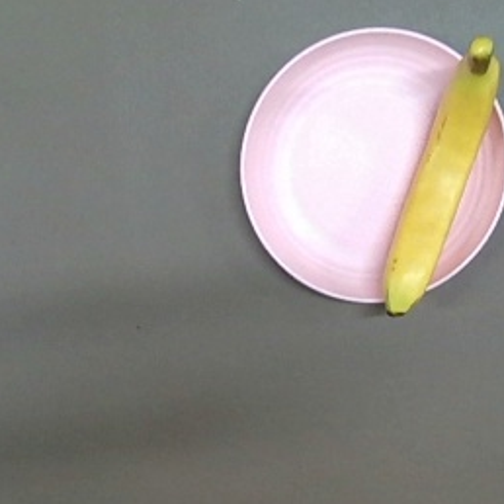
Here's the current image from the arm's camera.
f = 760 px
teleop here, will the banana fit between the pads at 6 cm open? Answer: yes
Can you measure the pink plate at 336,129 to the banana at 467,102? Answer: approx. 10.1 cm
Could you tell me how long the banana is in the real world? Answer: approx. 19.6 cm
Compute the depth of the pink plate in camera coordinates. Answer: approx. 56.6 cm
